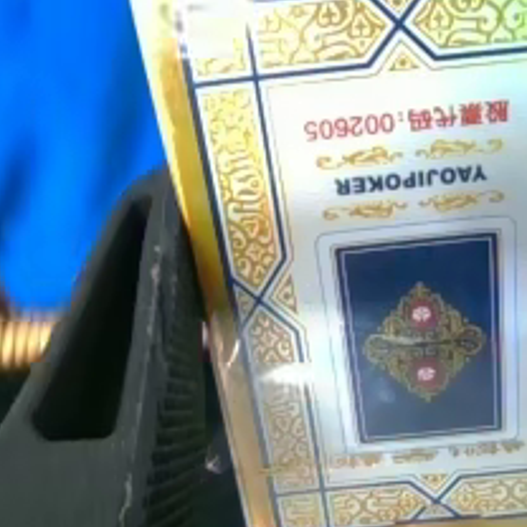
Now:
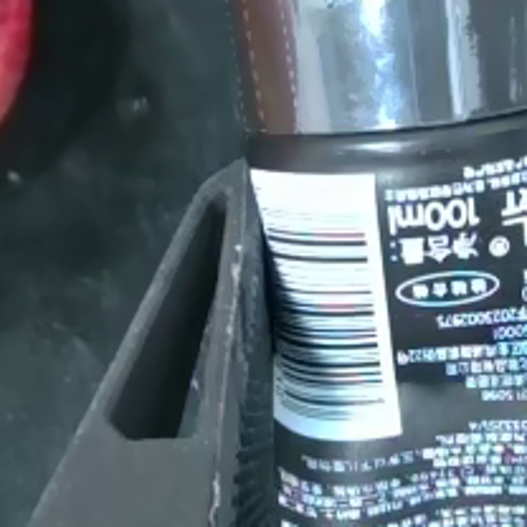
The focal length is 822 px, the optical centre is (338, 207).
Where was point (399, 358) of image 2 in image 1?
moved
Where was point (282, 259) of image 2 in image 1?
moved
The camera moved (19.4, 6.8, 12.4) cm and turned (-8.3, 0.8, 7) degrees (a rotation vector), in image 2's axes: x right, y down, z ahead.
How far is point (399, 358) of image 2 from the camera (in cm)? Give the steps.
Match in image 1: it moved, so can't triangulate
Depth ≈ 10.5 cm
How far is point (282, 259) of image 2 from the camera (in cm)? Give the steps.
Match in image 1: it moved, so can't triangulate
Depth ≈ 10.8 cm
